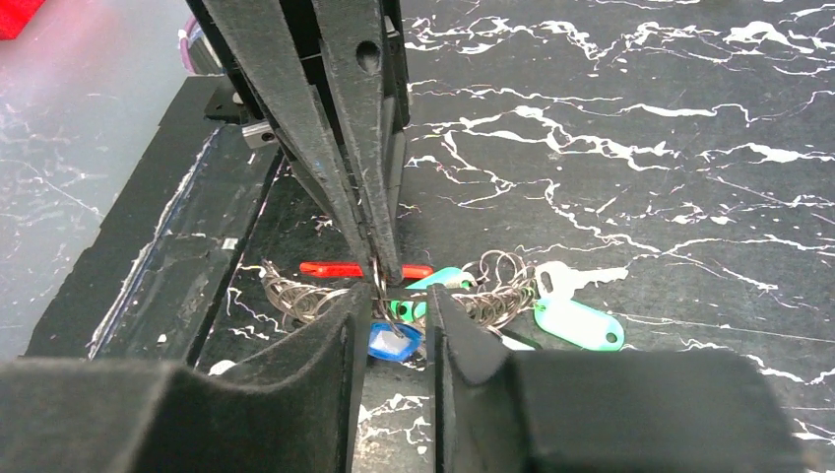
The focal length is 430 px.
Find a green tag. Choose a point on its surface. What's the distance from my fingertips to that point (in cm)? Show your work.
Where the fingertips would meet: at (395, 291), depth ≈ 14.9 cm
Green tag: at (587, 327), depth ≈ 23.7 cm
Forward = object depth − fingertip depth = 23.7 − 14.9 = 8.8 cm
Right of the fingertips ≈ 10.2 cm
Down from the fingertips ≈ 3.1 cm
Straight-line distance = √(forward² + right² + down²) = √(8.8² + 10.2² + 3.1²) = 13.8 cm
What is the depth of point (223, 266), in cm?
29.3
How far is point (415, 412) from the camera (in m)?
0.228
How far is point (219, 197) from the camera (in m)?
0.327
